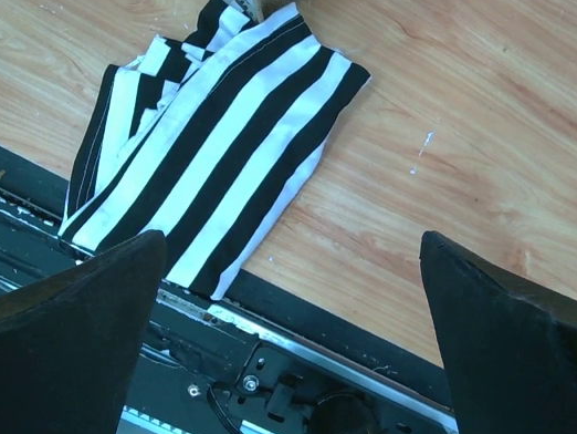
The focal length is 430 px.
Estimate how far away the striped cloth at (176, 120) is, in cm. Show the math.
Physical size ≈ 18.0 cm
Edges: (104, 77), (297, 193)
Size in the image = √((297 − 104)² + (193 − 77)²) = 225 px
Distance = focal length × physical size ÷ size in the image = 430 × 18.0 ÷ 225 = 34.4 cm
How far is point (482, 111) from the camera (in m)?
0.38
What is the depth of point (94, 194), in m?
0.34
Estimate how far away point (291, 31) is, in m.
0.34
